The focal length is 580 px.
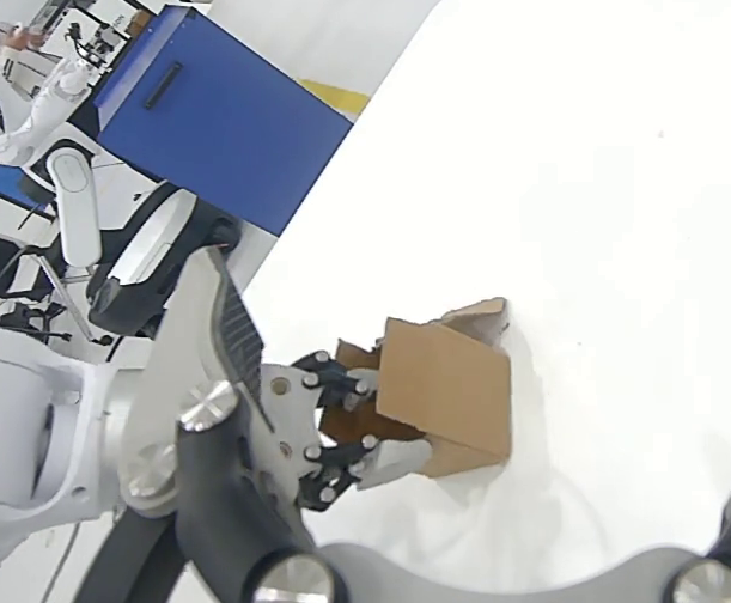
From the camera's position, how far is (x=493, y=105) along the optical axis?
61.0cm

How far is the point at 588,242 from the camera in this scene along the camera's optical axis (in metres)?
0.438

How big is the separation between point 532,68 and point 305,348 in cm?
40.7

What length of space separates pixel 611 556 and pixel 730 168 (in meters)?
0.274

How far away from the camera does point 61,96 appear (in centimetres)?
223.3

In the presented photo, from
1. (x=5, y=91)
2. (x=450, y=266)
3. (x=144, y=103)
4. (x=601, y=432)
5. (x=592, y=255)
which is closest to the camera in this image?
(x=601, y=432)

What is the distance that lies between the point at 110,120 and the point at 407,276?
4.002ft

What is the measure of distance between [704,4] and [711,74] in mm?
91

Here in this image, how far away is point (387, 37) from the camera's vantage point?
2.713 meters

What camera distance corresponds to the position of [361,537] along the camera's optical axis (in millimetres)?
507

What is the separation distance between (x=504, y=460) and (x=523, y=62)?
17.00 inches

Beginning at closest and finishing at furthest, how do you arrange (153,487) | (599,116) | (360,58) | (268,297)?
1. (153,487)
2. (599,116)
3. (268,297)
4. (360,58)

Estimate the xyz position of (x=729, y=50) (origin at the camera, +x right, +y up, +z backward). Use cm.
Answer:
(29.7, 20.3, -39.6)

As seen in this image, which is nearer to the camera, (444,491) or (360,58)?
(444,491)

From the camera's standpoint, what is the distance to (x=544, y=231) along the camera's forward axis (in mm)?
480

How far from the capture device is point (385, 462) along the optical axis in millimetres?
381

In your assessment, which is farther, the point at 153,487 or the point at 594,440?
the point at 594,440

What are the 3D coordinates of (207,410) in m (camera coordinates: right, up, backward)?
(-0.022, -0.016, -0.093)

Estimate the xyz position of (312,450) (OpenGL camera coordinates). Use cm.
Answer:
(-2.6, -8.7, -36.8)

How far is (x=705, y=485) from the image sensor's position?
0.310 m

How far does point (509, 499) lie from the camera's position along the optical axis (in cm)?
41.2

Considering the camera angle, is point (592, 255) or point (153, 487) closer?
point (153, 487)

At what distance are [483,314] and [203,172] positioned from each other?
135.3 cm
